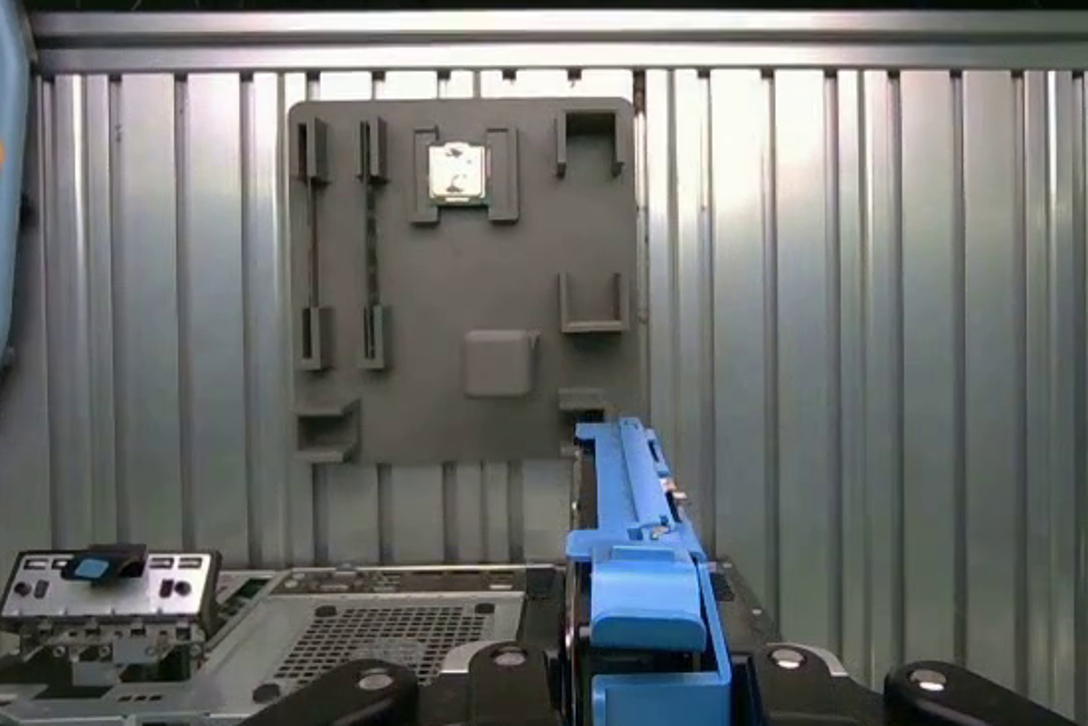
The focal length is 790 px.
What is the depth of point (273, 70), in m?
0.475
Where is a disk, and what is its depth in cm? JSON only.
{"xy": [630, 513], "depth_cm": 17.2}
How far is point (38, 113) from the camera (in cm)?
46.7
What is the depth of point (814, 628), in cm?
48.8
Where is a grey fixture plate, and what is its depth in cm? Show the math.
Location: (459, 283)
Endpoints: (462, 99), (468, 461)
Apparent size = sqrt((468 - 462)^2 + (461 - 99)^2) = 362 px
Actual size: about 21.7 cm
Depth = focal length * actual size / apparent size = 790 * 21.7 / 362 = 47.4 cm
